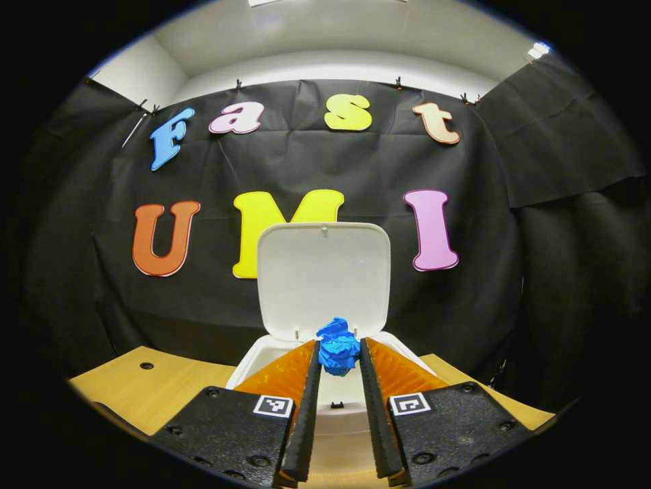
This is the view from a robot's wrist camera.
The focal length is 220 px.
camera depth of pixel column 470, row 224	24in
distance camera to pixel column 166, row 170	24in
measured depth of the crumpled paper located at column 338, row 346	5in
